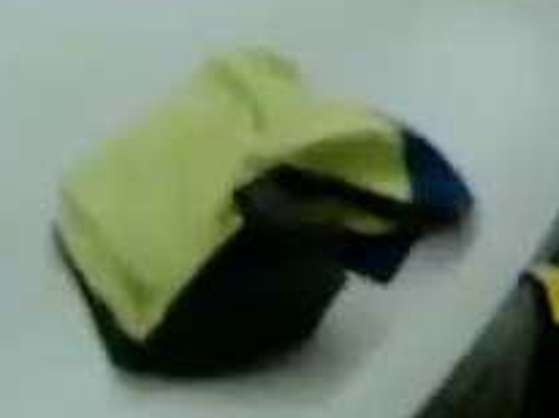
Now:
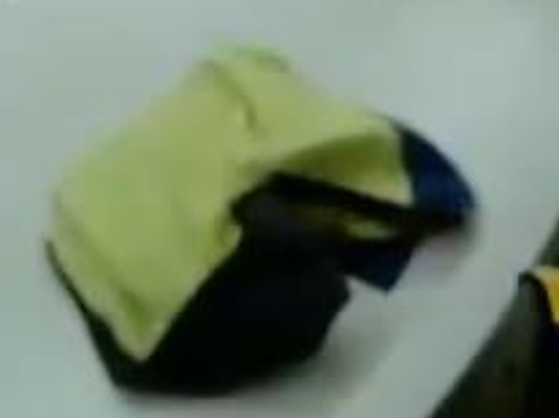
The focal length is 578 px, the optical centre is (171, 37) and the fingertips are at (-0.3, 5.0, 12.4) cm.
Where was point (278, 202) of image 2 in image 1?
[279, 193]
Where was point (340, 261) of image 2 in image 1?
[338, 253]
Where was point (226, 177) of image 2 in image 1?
[230, 169]
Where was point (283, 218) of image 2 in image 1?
[283, 209]
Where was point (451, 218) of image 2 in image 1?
[450, 216]
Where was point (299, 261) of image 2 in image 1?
[297, 251]
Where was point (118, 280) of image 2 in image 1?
[121, 266]
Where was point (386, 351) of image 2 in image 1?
[381, 341]
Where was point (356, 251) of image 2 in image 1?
[354, 244]
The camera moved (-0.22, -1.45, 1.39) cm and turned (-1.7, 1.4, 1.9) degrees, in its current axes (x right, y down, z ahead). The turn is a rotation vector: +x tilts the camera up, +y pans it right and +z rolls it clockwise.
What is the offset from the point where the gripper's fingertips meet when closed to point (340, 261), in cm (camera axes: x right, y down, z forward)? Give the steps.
Same point in image 1: (338, 253)
Lens distortion: too large to triangulate
Estimated depth ≈ 31.8 cm
Right of the camera ≈ 10.2 cm
Down from the camera ≈ 13.5 cm
From the fingertips = (right, down, depth) - fingertips = (10.2, 13.5, 31.8) - (-0.3, 5.0, 12.4) = (10.5, 8.5, 19.4) cm
Between the fingers? no
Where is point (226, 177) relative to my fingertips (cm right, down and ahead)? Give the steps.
Same point in image 1: (230, 169)
Lens distortion: small
Corrected for the turn = (230, 169) rotated by (1.7, -1.4, -1.9) degrees = (219, 149)
Shift in y = 149 - 177 = -28 px
Pixels from centre = 149 - 37 = 112 px
Depth = (focal length * move down - pixels from centre * move ahead) / shift = (578 * (-1.45) - 112 * 1.39) / (-28) = (-838.1 - 155.68) / (-28) = -993.78 / (-28) = 35.5 cm
Right of the camera ≈ 3.5 cm
Down from the camera ≈ 8.8 cm
From the fingertips = (right, down, depth) - fingertips = (3.5, 8.8, 35.5) - (-0.3, 5.0, 12.4) = (3.8, 3.8, 23.1) cm
Between the fingers? no
